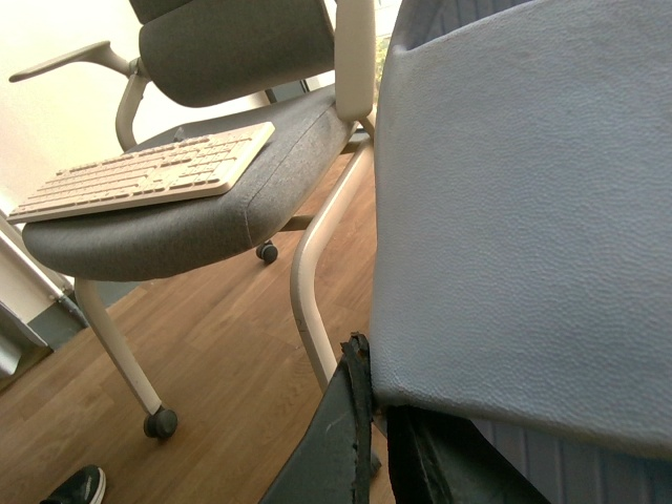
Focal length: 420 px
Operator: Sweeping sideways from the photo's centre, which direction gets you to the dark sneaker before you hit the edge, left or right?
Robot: left
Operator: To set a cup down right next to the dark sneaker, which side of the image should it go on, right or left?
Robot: left
